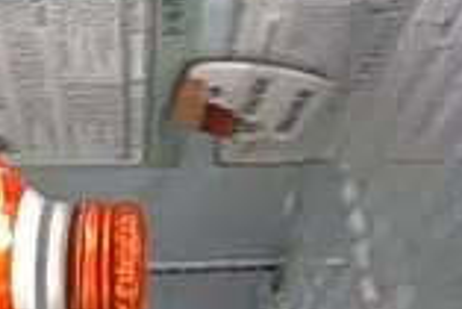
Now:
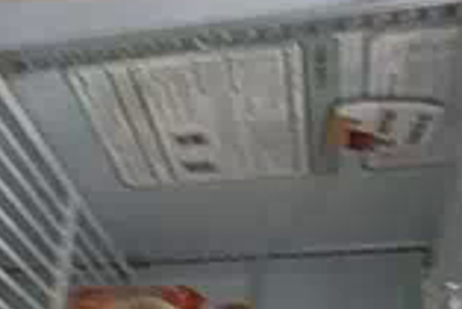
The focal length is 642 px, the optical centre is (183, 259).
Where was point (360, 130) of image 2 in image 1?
[219, 105]
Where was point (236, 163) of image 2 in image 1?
[37, 141]
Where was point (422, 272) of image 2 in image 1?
[269, 297]
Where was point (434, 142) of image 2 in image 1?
[306, 131]
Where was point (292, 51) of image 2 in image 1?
out of view
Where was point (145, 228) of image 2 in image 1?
out of view
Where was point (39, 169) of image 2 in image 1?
out of view
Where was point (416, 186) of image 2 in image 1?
[276, 191]
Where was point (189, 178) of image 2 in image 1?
out of view
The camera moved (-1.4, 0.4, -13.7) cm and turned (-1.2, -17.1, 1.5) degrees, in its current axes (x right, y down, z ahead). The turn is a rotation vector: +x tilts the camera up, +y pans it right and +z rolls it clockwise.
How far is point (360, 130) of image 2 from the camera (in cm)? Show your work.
In image 1: (219, 105)
Lens distortion: small
Without the rotation = (219, 105) rotated by (1.2, 17.1, -1.5) degrees = (417, 77)
Parallax in x = 417 - 360 = 57 px
Pixels from centre = 417 - 183 = 234 px
Depth = (focal length × move right - pixels from centre × move ahead) / parallax = (642 × (-1.4) - 234 × (-13.7)) / 57 = (-898.8 - (-3205.8)) / 57 = 2307 / 57 = 40.5 cm
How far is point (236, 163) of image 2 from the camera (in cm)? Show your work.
In image 1: (37, 141)
Lens distortion: small
Without the rotation = (37, 141) rotated by (1.2, 17.1, -1.5) degrees = (228, 131)
Parallax in y = 131 - 163 = -32 px
Pixels from centre = 131 - 259 = -128 px
Depth = (focal length × move down - pixels from centre × move ahead) / parallax = (642 × 0.4 - (-128) × (-13.7)) / (-32) = (256.8 - 1753.6) / (-32) = -1496.8 / (-32) = 46.8 cm
